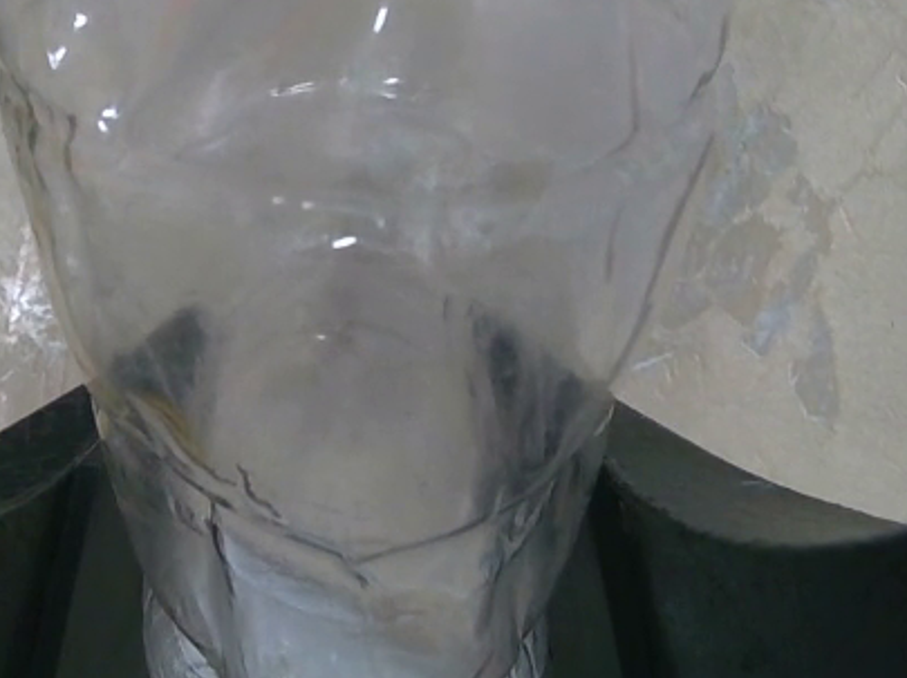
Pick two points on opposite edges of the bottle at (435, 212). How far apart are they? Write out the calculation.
Physical size: about 17.7 cm
Edges: (30, 212), (677, 212)
Size in pixels = 677 - 30 = 647 px
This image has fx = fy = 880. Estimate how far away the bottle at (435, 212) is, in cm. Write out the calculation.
Depth = focal length * physical size / size in pixels = 880 * 17.7 / 647 = 24.1 cm
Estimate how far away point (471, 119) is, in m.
0.240
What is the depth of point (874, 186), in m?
0.247
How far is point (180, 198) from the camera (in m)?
0.237
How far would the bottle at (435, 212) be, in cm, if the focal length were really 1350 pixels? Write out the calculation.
Depth = focal length * physical size / size in pixels = 1350 * 17.7 / 647 = 36.9 cm
